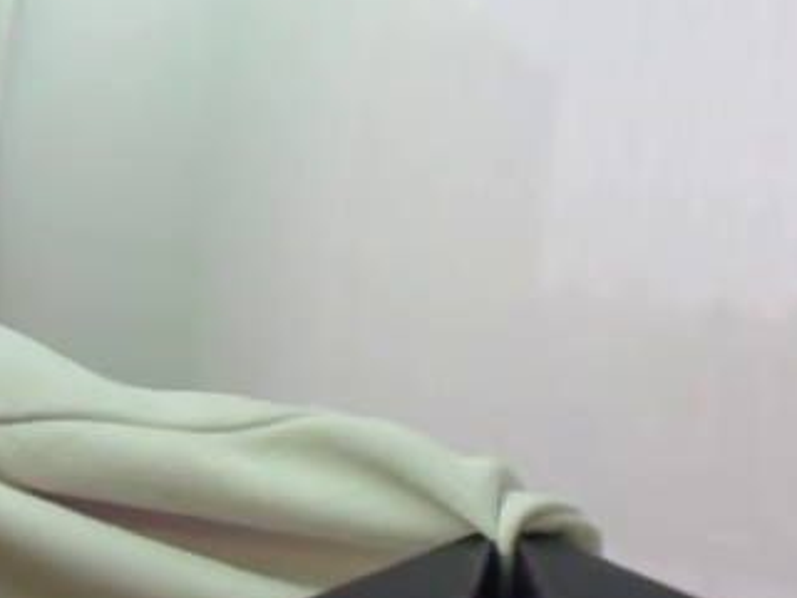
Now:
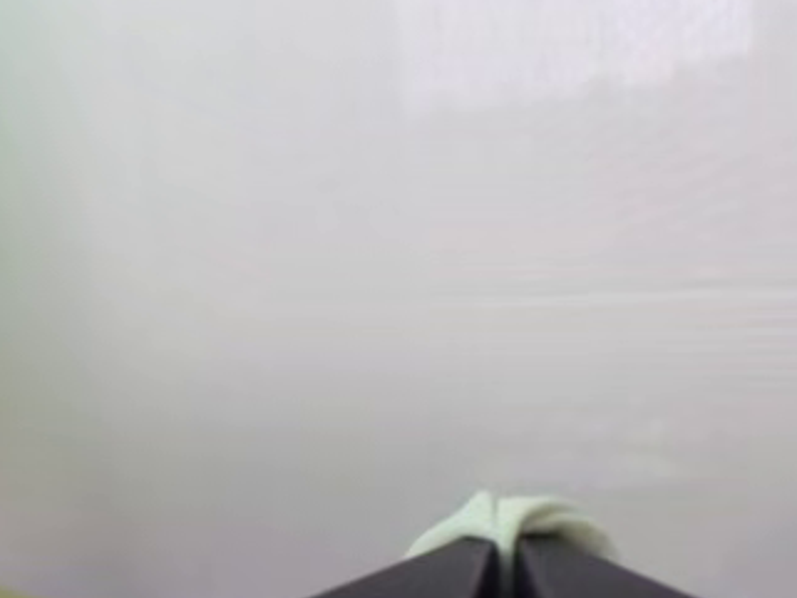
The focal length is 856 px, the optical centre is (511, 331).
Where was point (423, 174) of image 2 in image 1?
hidden
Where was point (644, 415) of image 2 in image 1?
out of view
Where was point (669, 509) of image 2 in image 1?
out of view
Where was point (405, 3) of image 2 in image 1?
[618, 469]
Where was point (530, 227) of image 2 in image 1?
out of view
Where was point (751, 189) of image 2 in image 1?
out of view
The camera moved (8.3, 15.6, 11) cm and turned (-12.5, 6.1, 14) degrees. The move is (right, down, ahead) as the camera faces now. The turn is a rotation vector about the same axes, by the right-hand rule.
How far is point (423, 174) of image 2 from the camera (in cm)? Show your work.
In image 1: hidden, so can't triangulate
Depth by eye ≈ 52.6 cm
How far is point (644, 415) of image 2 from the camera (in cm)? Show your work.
In image 1: out of view, so can't triangulate
Depth by eye ≈ 52.0 cm
